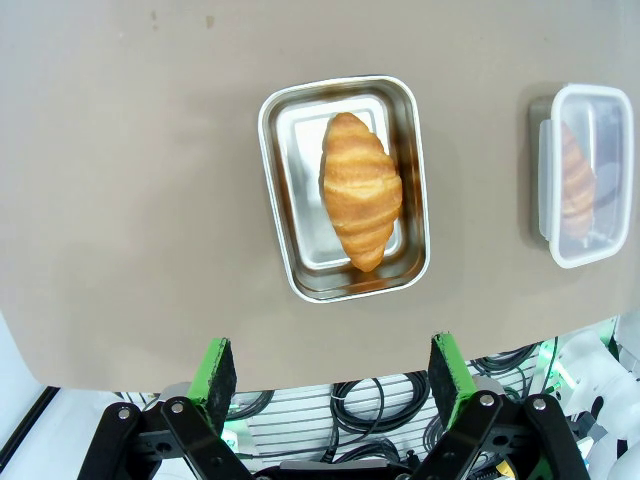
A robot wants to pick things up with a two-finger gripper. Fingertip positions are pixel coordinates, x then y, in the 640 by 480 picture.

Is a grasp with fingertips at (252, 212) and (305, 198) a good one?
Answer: Yes

